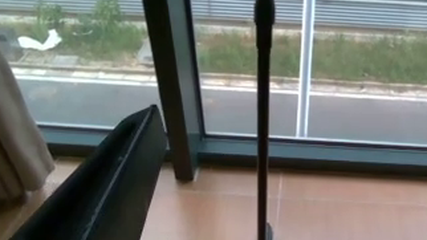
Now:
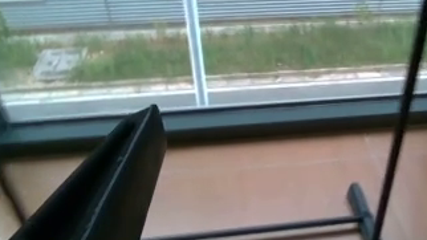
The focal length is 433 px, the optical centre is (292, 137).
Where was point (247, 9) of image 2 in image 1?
[341, 17]
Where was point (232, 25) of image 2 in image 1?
[324, 31]
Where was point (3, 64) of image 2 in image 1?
[113, 45]
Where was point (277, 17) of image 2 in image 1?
[369, 27]
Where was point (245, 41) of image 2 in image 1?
[335, 48]
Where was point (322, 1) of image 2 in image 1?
[417, 16]
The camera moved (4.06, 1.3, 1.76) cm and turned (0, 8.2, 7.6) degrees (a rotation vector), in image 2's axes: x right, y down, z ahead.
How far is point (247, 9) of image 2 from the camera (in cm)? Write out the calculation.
Match in image 1: (341, 17)
Lens distortion: small
With the camera's turn undone = (341, 17) rotated by (0, -8.2, -7.6) degrees = (263, 16)
Disparity in x = 263 - 247 = 16 px
Pixels from centre = 263 - 292 = -29 px
Depth = (focal length * move right - pixels from centre * move ahead) / disparity = (433 * 4.06 - (-29) * 1.76) / 16 = (1757.98 - (-51.04)) / 16 = 1809.02 / 16 = 113.1 cm
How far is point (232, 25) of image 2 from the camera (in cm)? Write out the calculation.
Match in image 1: (324, 31)
Lens distortion: small
With the camera's turn undone = (324, 31) rotated by (0, -8.2, -7.6) degrees = (248, 32)
Disparity in x = 248 - 232 = 16 px
Pixels from centre = 248 - 292 = -44 px
Depth = (focal length * move right - pixels from centre * move ahead) / disparity = (433 * 4.06 - (-44) * 1.76) / 16 = (1757.98 - (-77.44)) / 16 = 1835.42 / 16 = 114.7 cm
